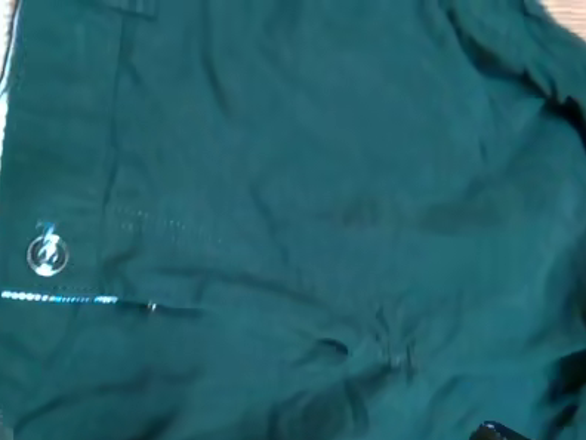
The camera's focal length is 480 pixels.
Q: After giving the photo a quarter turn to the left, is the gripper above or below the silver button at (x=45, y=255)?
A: above
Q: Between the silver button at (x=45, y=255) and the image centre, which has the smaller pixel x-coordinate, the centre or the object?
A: the object
